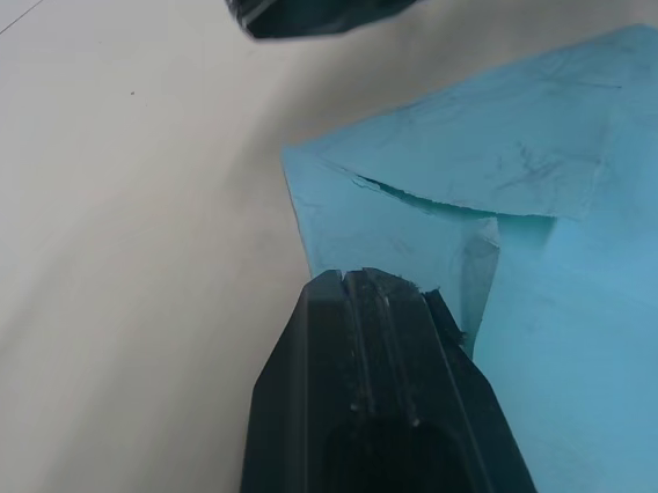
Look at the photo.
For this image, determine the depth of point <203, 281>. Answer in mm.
about 105 mm
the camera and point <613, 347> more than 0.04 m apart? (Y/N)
Y
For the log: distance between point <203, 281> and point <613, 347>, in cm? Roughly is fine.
about 8 cm
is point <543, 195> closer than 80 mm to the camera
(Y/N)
N
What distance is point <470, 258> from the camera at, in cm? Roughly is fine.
about 10 cm
